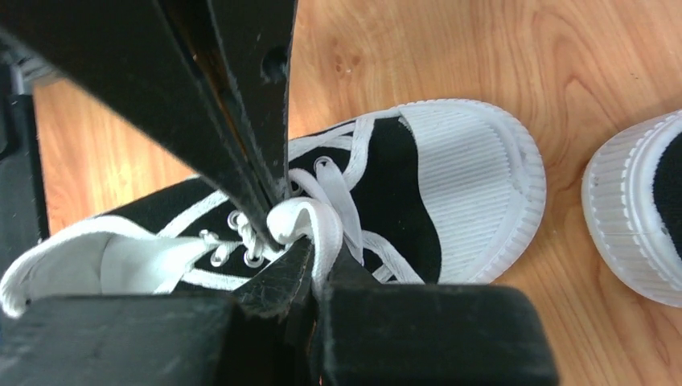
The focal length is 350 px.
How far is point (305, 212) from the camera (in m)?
0.116
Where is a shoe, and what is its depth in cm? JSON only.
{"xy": [630, 180], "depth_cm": 11.6}
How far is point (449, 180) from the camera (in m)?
0.139
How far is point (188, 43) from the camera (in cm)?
6.7
